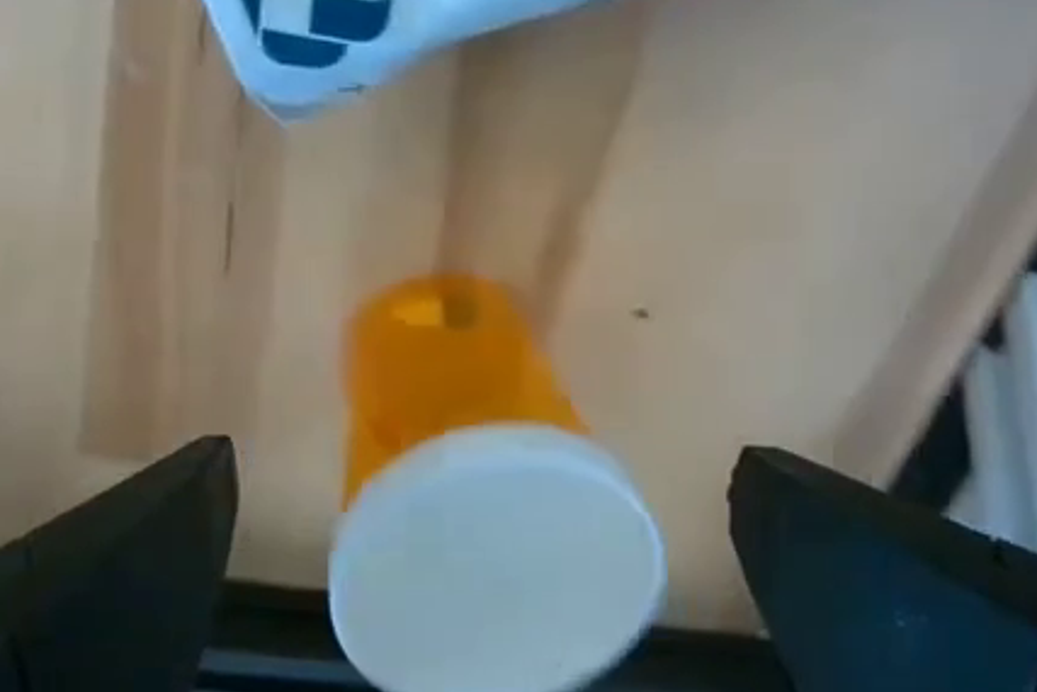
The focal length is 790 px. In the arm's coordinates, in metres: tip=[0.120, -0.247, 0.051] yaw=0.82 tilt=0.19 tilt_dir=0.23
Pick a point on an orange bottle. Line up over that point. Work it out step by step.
Orange bottle: pixel (465, 474)
Where the gripper would land: (475, 449)
Error right in the picture: about -0.002 m
Error up in the picture: about -0.004 m
Picture right, in the arm's axes = (cos(yaw), sin(yaw)) = (cos(0.82), sin(0.82)) = (0.682, 0.731)
Picture up, in the arm's axes = (-sin(yaw), cos(yaw)) = (-0.731, 0.682)
Move = error right * picture right + error up * picture up = -0.002 * (0.682, 0.731) + (-0.004) * (-0.731, 0.682) = (0.002, -0.004) m
Goal = tip + move = (0.120, -0.247) + (0.002, -0.004) = (0.122, -0.251) m
Length of the move = sqrt(0.002^2 + (-0.004)^2) = 0.004 m
Lined up before the move (within 0.02 m)? 0.004 < 0.02, so yes
